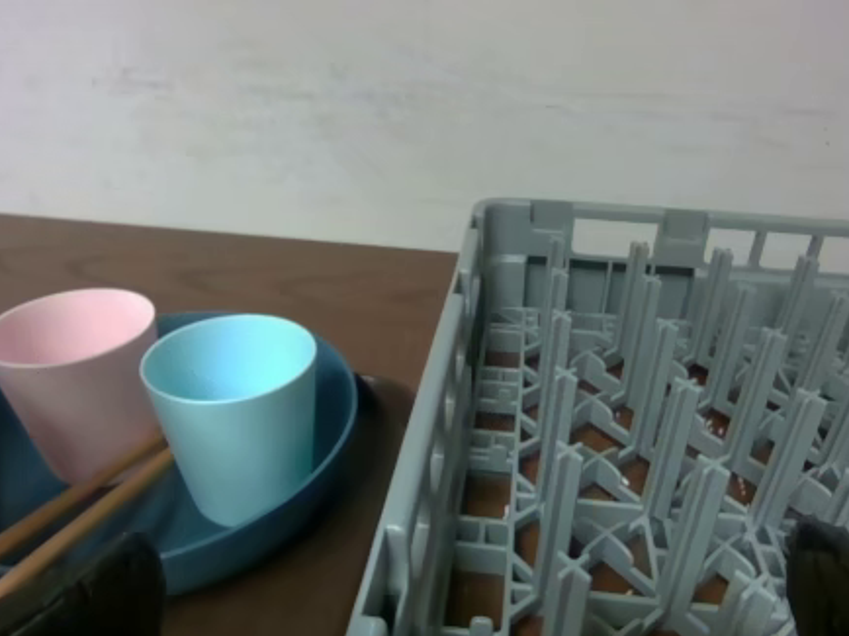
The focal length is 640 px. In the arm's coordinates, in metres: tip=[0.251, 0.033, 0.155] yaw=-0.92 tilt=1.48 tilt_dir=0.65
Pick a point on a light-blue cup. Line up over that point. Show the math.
Light-blue cup: pixel (229, 368)
Going straight down, the gripper lands: below the image
Gap right in the image ≈ -0.115 m
Gap up in the image ≈ 0.203 m
Image right, in the arm's axes = (cos(yaw), sin(yaw)) = (cos(-0.92), sin(-0.92)) = (0.606, -0.796)
Image up, in the arm's axes = (-sin(yaw), cos(yaw)) = (0.796, 0.606)
Move = gap right × image right + gap up × image up = -0.115 × (0.606, -0.796) + 0.203 × (0.796, 0.606) = (0.092, 0.215) m
New position = tip + move = (0.251, 0.033) + (0.092, 0.215) = (0.343, 0.248) m
Distance to move = √(0.092² + 0.215²) = 0.234 m
Lined up to begin with (within 0.02 m)? 0.234 ≥ 0.02, so no
